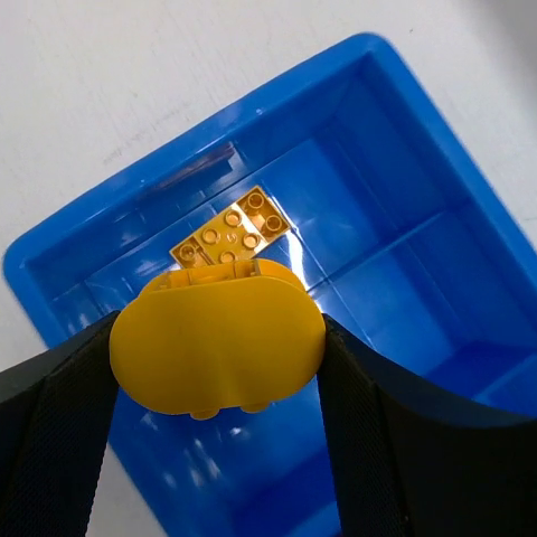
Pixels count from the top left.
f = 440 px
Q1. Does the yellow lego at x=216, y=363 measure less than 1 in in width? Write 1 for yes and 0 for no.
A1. 0

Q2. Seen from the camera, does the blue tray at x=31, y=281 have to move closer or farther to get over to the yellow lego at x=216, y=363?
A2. closer

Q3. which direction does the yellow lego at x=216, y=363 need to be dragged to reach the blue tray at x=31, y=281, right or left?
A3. left

